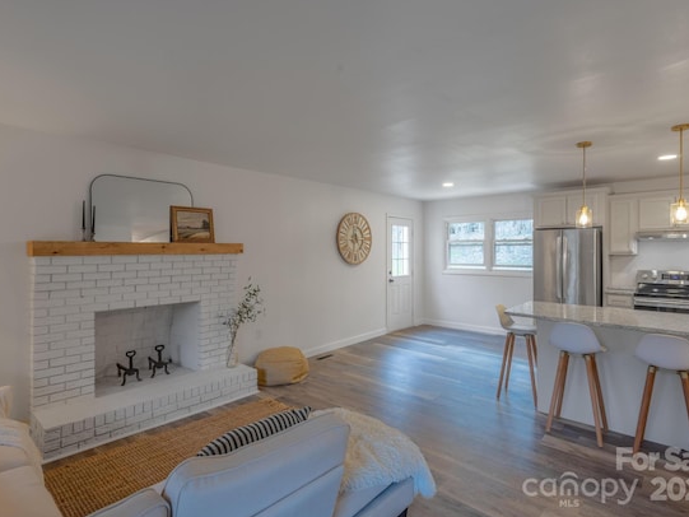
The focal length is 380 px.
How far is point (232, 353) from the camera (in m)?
4.164
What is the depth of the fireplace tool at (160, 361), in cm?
384.2
